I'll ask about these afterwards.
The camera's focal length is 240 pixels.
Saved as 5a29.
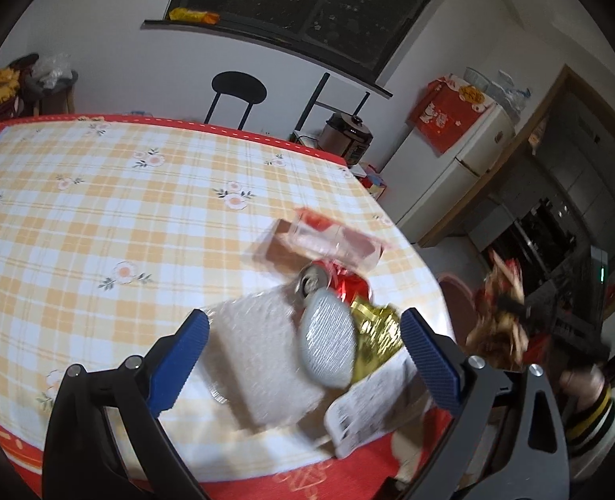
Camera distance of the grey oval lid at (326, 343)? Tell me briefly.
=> Roughly 21.2 centimetres from the viewpoint.
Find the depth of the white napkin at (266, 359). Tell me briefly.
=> Around 18.3 centimetres.
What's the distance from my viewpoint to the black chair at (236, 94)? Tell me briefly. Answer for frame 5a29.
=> About 82.4 centimetres.
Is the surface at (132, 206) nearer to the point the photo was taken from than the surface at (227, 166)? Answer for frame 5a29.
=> yes
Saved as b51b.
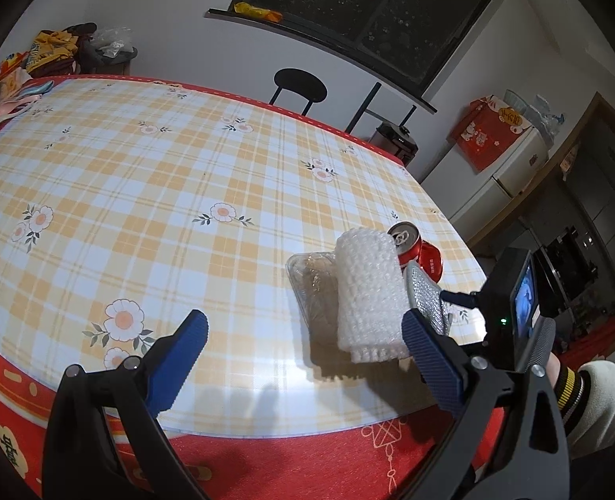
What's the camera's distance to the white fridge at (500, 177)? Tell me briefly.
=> I'd say 118.6 centimetres.
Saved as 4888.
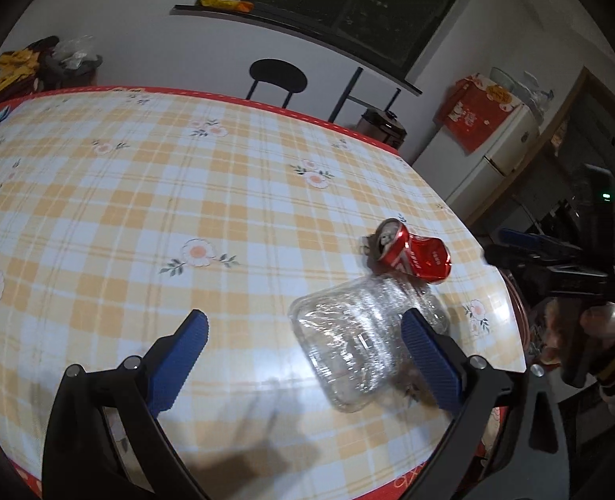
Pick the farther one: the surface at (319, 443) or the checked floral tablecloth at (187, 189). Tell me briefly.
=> That's the checked floral tablecloth at (187, 189).
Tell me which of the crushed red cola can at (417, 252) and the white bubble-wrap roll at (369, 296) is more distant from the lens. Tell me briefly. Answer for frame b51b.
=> My answer is the crushed red cola can.
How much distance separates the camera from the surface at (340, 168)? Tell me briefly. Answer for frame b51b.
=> About 46.3 centimetres from the camera.
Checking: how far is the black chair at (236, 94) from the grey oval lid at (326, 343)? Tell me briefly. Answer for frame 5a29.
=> Around 99.5 centimetres, point to point.
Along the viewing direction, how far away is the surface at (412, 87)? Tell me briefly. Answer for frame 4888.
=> 127.5 centimetres, roughly.
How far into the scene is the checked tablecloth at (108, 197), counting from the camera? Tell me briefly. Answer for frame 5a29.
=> Approximately 26.8 centimetres.
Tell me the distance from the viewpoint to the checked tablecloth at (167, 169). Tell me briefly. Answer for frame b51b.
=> Roughly 27.2 centimetres.
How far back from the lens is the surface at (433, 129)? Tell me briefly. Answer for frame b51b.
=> 153.3 centimetres or so.
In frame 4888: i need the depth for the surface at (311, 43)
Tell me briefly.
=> That's 92.2 centimetres.
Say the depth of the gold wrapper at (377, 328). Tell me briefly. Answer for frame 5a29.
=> The gold wrapper at (377, 328) sits about 27.0 centimetres away.
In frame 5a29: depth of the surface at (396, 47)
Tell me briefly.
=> Roughly 116.9 centimetres from the viewpoint.
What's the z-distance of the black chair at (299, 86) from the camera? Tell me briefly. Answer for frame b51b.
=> 88.1 centimetres, roughly.
